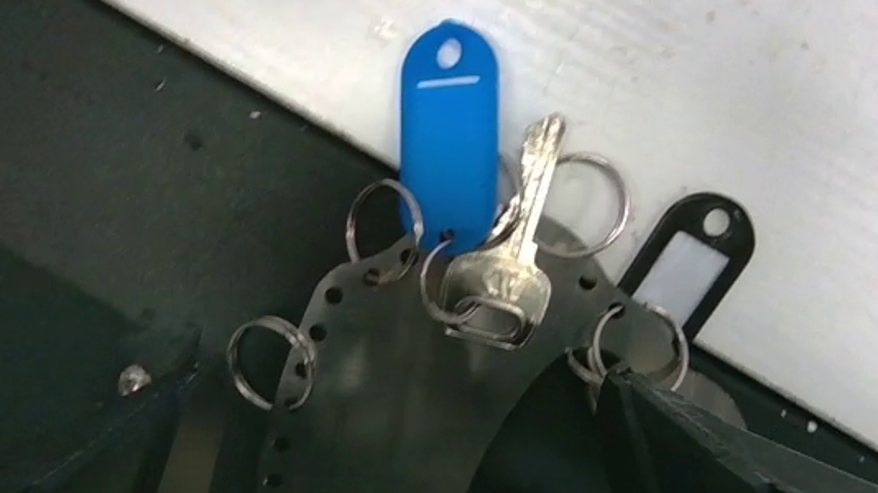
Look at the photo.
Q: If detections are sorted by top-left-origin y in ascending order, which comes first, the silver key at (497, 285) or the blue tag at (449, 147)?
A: the blue tag
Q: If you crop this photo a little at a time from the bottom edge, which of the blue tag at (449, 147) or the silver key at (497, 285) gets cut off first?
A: the silver key
